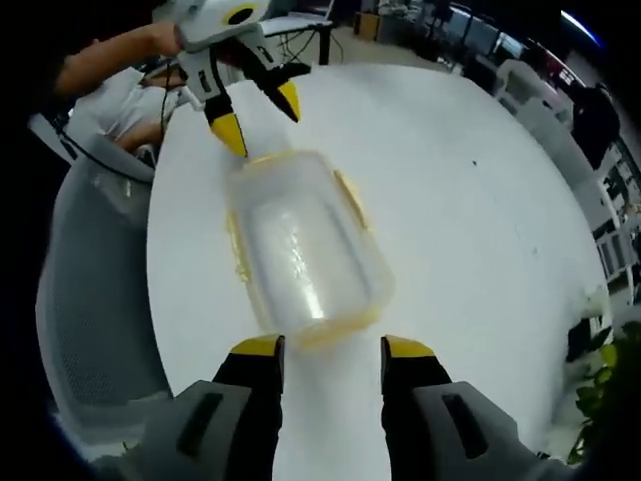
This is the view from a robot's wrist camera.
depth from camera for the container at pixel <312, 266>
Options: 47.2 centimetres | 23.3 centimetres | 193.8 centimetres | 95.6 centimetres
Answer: 23.3 centimetres
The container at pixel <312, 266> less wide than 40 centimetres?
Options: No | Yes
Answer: Yes
